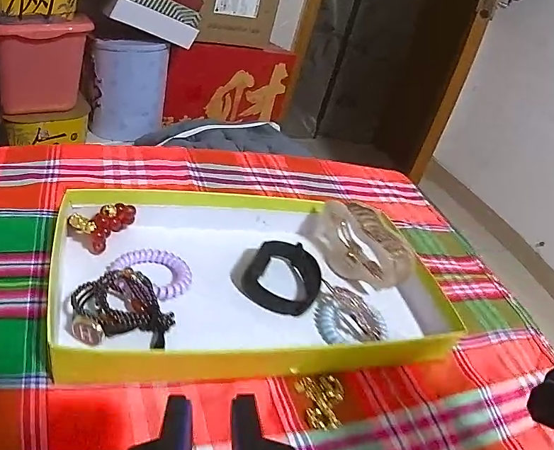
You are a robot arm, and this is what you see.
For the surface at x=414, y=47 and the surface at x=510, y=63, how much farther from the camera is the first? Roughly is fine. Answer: About 27 centimeters.
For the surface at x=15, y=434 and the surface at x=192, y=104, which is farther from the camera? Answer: The surface at x=192, y=104.
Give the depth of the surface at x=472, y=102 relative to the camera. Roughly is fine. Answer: About 193 centimeters.
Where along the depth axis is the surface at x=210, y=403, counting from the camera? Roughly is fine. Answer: About 22 centimeters.
